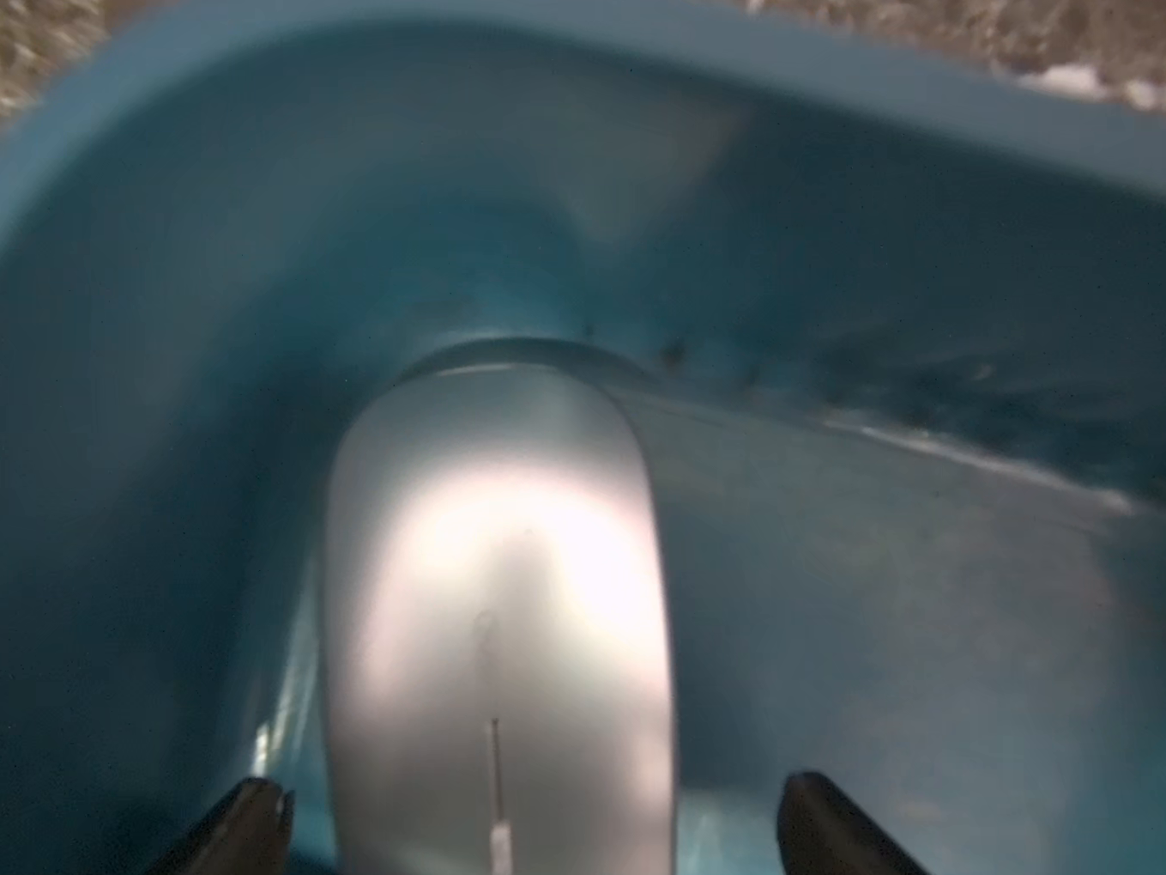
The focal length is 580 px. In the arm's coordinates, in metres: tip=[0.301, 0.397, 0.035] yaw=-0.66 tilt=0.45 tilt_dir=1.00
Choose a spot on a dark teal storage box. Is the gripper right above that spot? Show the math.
Dark teal storage box: at (979, 318)
Spot straight below the gripper: (531, 758)
Gap right in the image ≈ 0.057 m
Gap up in the image ≈ 0.071 m
Image right, in the arm's axes = (cos(yaw), sin(yaw)) = (cos(-0.66), sin(-0.66)) = (0.790, -0.613)
Image up, in the arm's axes = (-sin(yaw), cos(yaw)) = (0.613, 0.790)
Move = gap right × image right + gap up × image up = 0.057 × (0.790, -0.613) + 0.071 × (0.613, 0.790) = (0.089, 0.021) m
Goal = tip + move = (0.301, 0.397) + (0.089, 0.021) = (0.390, 0.418) m
Distance to move = √(0.089² + 0.021²) = 0.091 m
Lined up (within 0.02 m)? 0.091 ≥ 0.02, so no
